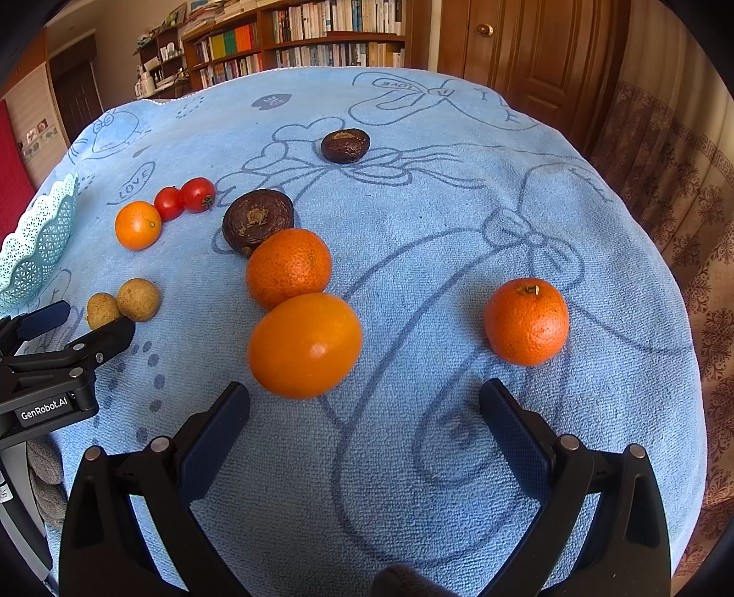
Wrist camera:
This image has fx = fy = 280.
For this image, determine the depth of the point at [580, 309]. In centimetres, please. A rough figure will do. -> 12 centimetres
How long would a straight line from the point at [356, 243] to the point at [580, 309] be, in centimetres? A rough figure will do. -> 13 centimetres
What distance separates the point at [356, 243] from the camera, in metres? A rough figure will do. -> 0.16 metres
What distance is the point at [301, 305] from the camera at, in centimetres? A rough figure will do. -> 10 centimetres
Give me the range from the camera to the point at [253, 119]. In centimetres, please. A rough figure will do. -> 28 centimetres
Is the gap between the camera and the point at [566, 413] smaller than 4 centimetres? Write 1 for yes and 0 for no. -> 0
